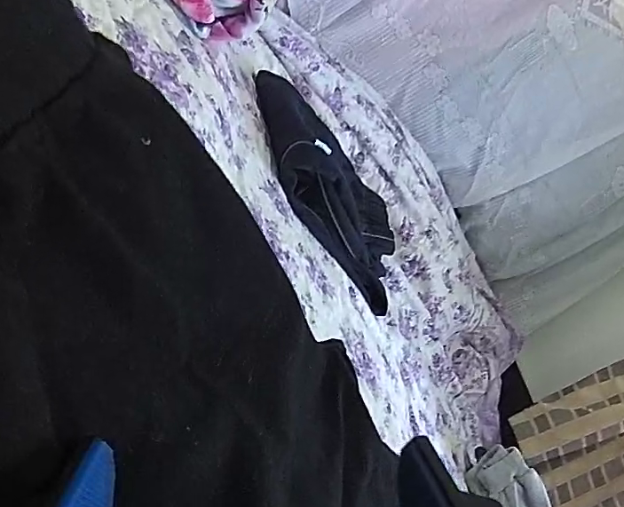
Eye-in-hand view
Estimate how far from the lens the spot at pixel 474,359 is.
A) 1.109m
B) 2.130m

A

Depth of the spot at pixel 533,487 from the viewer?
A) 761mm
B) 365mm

A

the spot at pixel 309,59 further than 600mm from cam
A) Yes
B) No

A

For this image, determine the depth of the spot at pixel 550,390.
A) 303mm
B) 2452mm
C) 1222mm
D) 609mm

C

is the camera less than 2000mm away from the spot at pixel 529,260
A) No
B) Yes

B

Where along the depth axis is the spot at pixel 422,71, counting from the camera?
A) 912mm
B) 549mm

A

